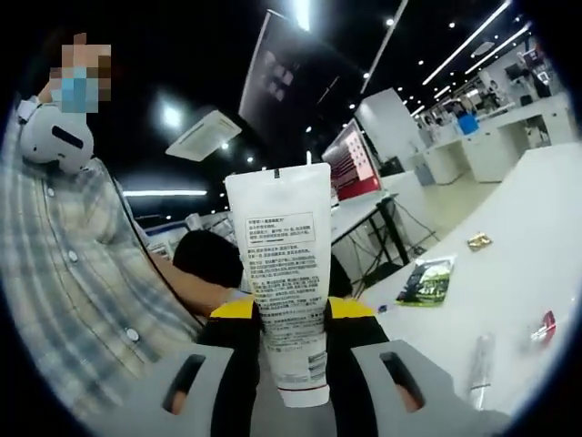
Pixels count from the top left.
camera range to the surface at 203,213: 535 cm
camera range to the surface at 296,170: 9 cm
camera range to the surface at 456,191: 216 cm
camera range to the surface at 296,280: 9 cm
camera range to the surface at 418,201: 172 cm
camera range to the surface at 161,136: 207 cm
